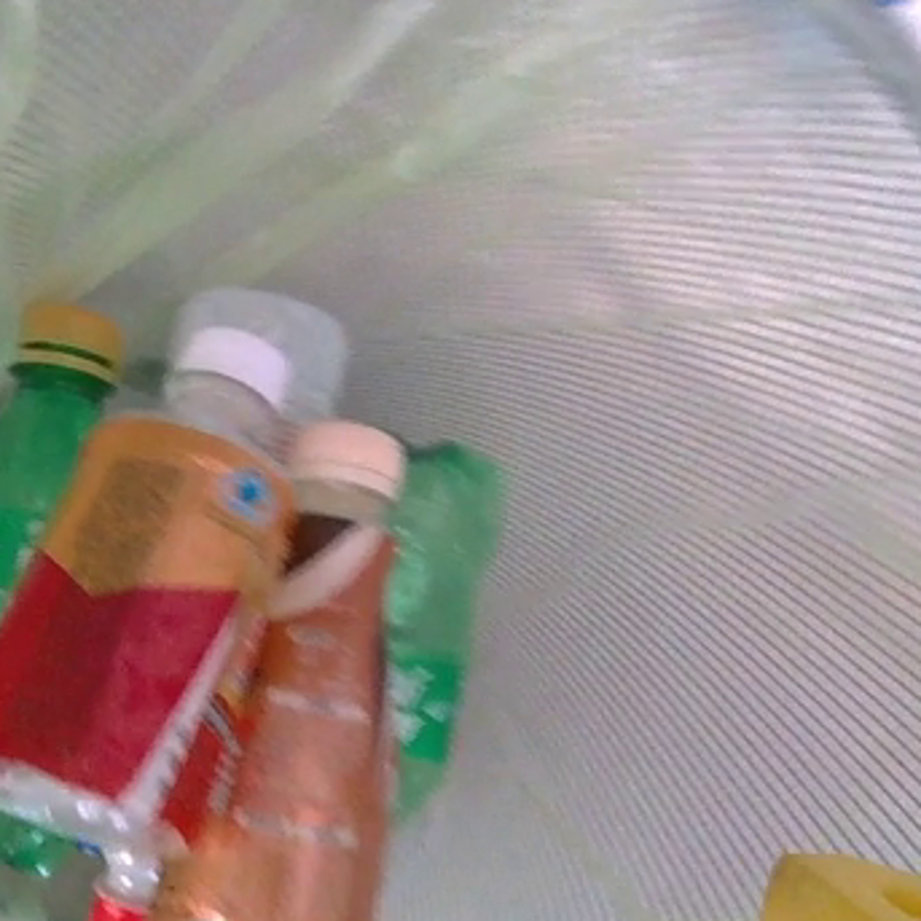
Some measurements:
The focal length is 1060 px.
Horizontal move in the image needed to bring the red-orange labelled bottle near x=116, y=659 to the bin near x=798, y=334: right.
Vertical direction of the red-orange labelled bottle near x=116, y=659 from the bin near x=798, y=334 in the frame: down
